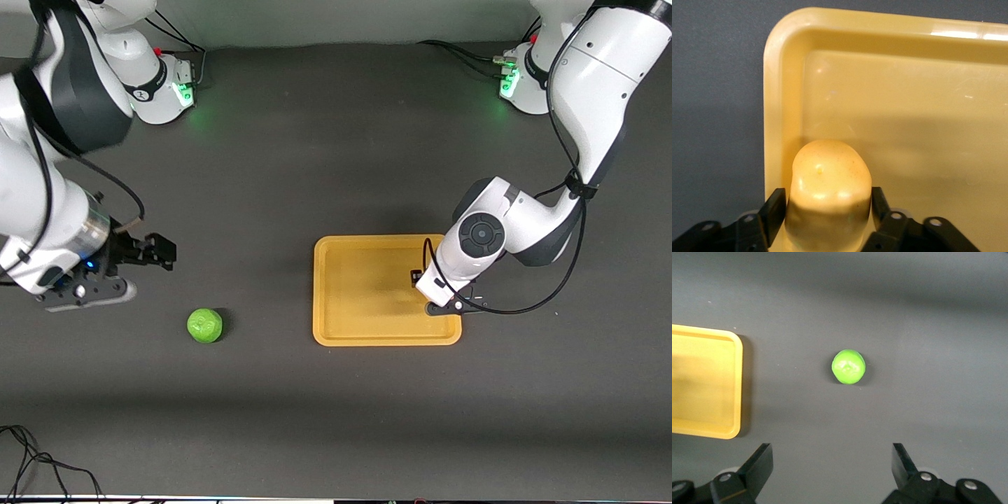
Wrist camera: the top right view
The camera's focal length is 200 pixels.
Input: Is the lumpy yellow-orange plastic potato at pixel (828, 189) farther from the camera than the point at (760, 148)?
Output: no
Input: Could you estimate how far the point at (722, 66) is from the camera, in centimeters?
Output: 17.7 cm
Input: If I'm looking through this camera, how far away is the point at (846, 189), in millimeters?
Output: 133 mm
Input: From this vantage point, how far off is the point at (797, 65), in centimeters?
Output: 16.7 cm
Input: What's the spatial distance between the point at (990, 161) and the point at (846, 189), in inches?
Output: 6.3 in
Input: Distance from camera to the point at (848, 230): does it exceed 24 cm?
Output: no
